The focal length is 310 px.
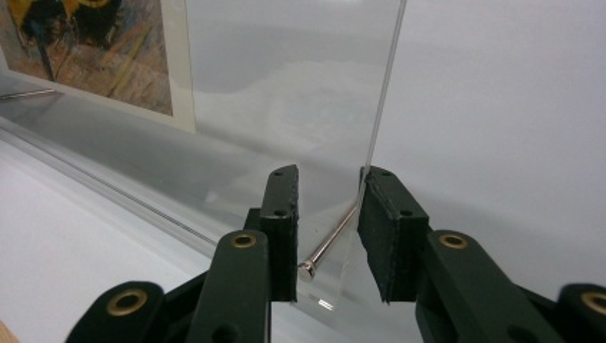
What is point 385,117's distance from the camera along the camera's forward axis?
8.03 inches

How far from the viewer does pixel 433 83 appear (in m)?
0.217

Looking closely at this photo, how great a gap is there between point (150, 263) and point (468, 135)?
200mm

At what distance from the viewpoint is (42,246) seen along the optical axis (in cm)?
19.6

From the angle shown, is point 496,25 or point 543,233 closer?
point 543,233

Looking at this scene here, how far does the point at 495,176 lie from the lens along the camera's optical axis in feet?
0.536

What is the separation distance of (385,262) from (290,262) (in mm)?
24

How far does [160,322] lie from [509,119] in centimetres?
20.8

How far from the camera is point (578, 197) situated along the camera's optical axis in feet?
0.488

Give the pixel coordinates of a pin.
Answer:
(322, 249)

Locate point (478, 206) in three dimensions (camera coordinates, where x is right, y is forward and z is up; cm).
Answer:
(8.7, 15.4, -1.8)

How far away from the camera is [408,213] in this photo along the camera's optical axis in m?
0.076

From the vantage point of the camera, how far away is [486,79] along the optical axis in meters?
0.212

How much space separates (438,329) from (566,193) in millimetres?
135

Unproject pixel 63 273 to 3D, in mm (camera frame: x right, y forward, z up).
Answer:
(-139, 179, -60)

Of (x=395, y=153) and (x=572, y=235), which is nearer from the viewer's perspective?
(x=572, y=235)

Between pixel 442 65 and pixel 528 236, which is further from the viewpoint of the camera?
pixel 442 65

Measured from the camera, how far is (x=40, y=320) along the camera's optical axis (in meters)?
0.160
